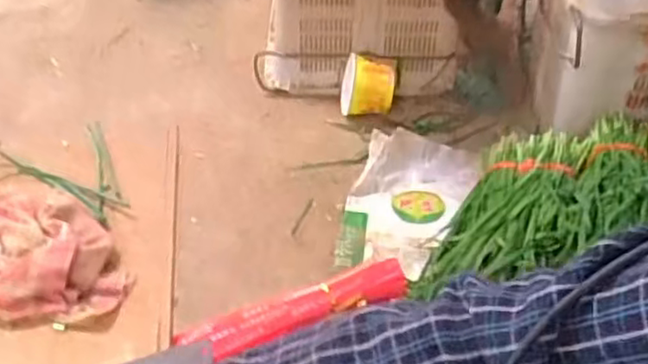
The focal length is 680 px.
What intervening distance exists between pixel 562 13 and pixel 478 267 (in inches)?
19.81

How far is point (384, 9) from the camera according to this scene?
1517 mm

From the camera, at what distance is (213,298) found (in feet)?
3.580

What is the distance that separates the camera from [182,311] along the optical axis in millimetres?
1058

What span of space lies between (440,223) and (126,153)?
696 millimetres

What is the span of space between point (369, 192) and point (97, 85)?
67.0cm

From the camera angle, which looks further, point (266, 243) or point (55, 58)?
point (55, 58)

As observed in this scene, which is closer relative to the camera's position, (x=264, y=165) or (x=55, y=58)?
(x=264, y=165)

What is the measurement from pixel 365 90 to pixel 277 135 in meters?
0.209

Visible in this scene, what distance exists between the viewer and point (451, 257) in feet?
3.558

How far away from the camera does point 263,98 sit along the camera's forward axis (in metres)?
1.542

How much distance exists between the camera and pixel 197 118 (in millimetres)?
1445

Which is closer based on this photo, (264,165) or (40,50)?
(264,165)

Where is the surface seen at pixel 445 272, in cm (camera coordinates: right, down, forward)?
(19.3, 14.5, 108.0)

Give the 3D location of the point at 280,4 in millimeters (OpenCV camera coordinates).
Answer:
(-94, -376, 1463)

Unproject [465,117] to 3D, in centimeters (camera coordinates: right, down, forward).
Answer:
(31.3, -14.2, 152.1)

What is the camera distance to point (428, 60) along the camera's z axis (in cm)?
156.6

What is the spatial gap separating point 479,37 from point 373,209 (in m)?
0.515

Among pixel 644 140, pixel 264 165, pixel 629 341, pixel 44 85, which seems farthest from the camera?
pixel 44 85

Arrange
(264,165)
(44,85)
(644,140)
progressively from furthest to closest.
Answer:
(44,85), (264,165), (644,140)

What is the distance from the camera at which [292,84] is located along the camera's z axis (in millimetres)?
1587

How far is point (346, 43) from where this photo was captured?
156.5 centimetres

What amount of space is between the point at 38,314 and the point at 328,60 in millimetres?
1073
